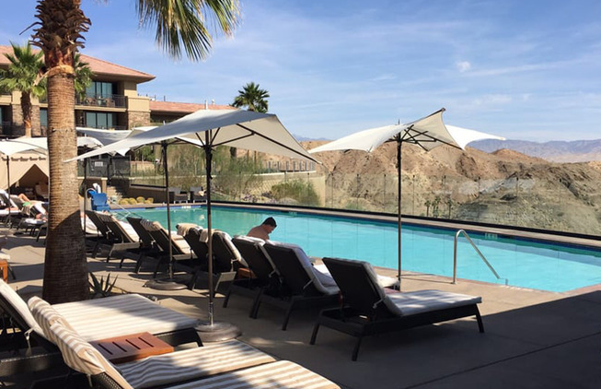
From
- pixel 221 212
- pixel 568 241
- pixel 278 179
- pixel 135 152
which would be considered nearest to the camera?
pixel 568 241

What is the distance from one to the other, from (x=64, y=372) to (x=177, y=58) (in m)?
5.23

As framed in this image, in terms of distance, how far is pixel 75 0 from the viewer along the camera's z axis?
7.62m

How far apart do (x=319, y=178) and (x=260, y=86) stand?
21.1 metres

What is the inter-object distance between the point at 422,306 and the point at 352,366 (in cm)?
110

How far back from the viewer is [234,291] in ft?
25.2

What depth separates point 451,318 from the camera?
20.1 feet

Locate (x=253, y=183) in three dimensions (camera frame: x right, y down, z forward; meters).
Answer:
(-2.37, -0.53, 30.48)

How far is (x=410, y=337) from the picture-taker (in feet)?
20.1

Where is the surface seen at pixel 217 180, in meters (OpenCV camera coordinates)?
(-4.13, -0.71, 30.09)

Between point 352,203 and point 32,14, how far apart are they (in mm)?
17816

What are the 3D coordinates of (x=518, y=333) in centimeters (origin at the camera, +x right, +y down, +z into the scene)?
(227, 144, 622)

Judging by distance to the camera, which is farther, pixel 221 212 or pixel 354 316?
pixel 221 212

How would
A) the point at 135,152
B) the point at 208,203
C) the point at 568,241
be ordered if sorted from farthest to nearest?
the point at 135,152 > the point at 568,241 > the point at 208,203

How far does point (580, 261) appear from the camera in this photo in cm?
1367

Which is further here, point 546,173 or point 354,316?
point 546,173

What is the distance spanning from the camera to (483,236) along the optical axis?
16.9m

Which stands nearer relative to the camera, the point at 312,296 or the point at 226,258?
the point at 312,296

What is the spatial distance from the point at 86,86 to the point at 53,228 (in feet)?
119

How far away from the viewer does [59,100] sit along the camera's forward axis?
7.18 meters

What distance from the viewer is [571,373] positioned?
16.3 ft

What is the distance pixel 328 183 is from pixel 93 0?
18.1 metres

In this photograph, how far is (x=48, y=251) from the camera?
23.8 ft
